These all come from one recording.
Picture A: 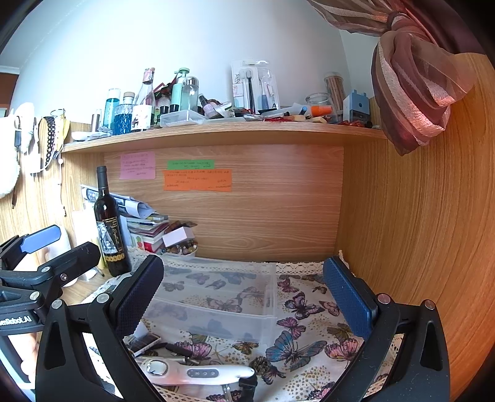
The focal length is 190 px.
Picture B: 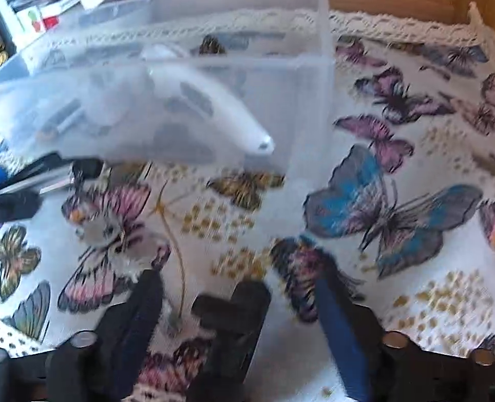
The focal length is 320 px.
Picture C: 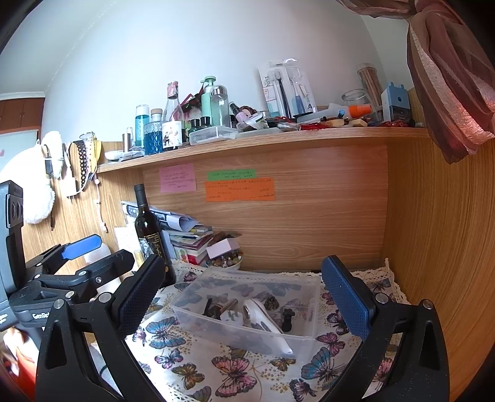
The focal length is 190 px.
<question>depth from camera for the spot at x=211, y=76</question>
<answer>about 0.417 m</answer>
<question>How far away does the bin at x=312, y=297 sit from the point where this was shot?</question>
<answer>about 0.379 m</answer>
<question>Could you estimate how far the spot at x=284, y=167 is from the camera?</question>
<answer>about 0.476 m</answer>
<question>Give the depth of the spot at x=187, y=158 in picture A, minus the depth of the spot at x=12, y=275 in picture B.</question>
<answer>0.371 m</answer>
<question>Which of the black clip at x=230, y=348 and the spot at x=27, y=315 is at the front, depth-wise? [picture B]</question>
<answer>the black clip at x=230, y=348</answer>
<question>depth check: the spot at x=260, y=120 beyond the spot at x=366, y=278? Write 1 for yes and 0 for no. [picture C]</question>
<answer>0</answer>
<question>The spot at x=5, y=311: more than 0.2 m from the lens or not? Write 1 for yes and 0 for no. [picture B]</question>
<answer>0</answer>
